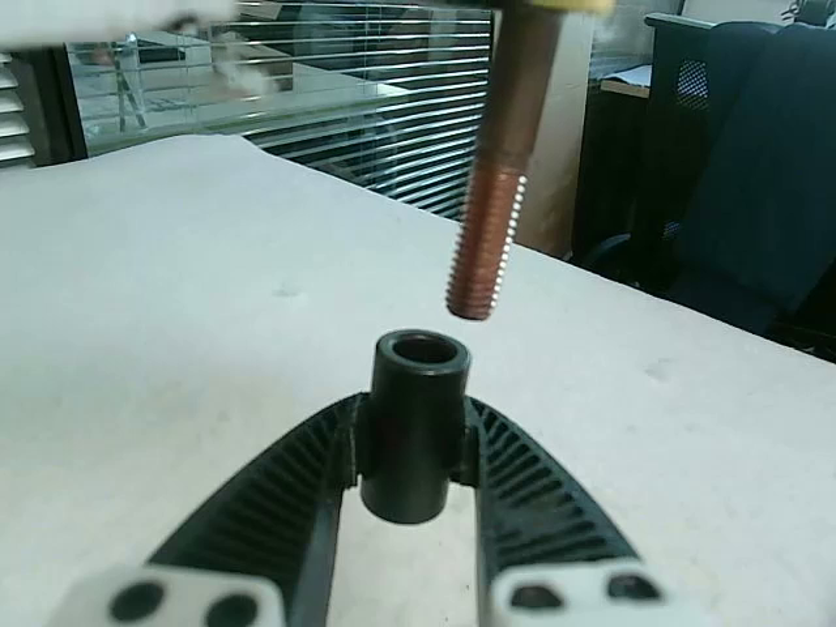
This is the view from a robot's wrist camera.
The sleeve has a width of 23 mm.
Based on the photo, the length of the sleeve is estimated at 43 mm.
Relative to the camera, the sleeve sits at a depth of 118 mm.
